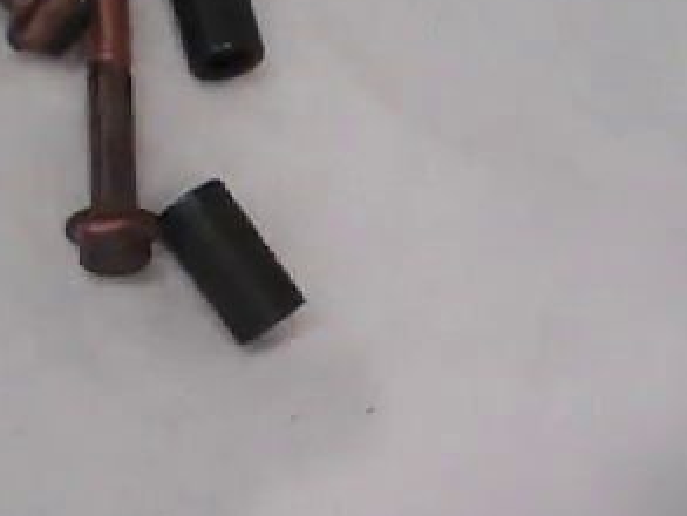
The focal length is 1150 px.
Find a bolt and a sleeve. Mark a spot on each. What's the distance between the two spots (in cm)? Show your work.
Bolt: pixel (111, 111), depth: about 26.2 cm
Sleeve: pixel (230, 261), depth: about 25.7 cm
Gap in the image plane: about 4.4 cm
Depth gap = 26.2 - 25.7 = 0.5 cm
Total distance = sqrt(gap in the image plane^2 + depth gap^2) = sqrt(4.4^2 + 0.5^2) = 4.4 cm
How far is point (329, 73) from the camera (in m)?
0.297
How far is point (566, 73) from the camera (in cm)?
32.2
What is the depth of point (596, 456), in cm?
29.3
